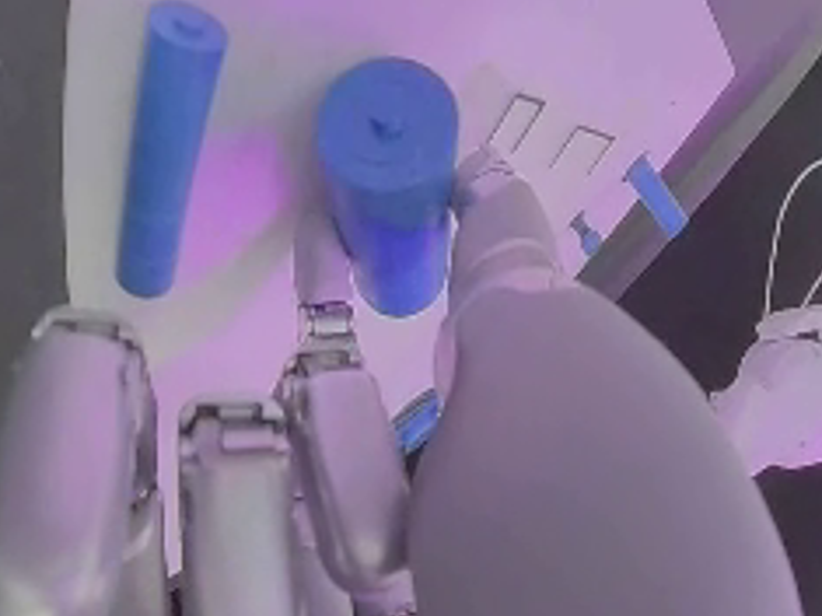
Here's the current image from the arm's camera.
the thin blue rod major axis length (cm):
4.8
